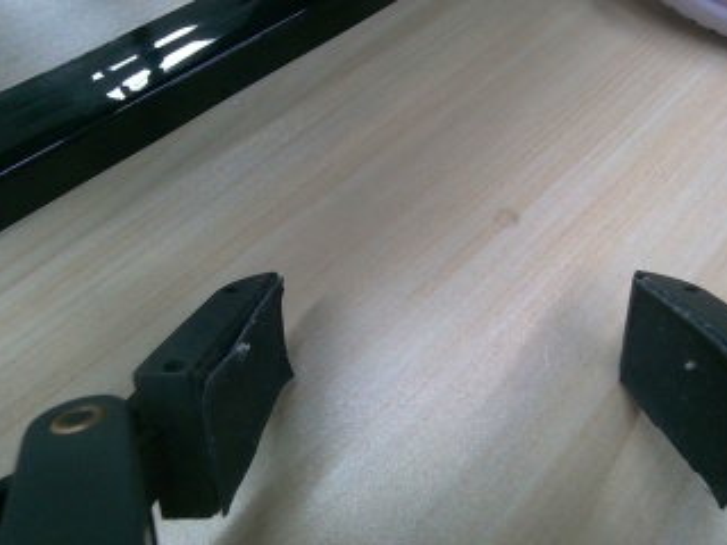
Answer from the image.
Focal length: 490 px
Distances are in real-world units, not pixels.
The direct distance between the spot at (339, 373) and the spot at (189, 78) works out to 9.1 centimeters.
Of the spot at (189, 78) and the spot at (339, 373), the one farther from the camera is the spot at (189, 78).
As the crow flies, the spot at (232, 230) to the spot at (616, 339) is 9.4 centimeters.
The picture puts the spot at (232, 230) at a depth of 12.5 centimeters.
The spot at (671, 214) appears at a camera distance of 12.1 centimeters.
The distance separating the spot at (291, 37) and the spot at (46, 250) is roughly 9.0 centimeters.
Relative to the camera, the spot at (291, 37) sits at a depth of 15.1 centimeters.
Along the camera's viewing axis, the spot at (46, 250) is 12.5 centimeters out.
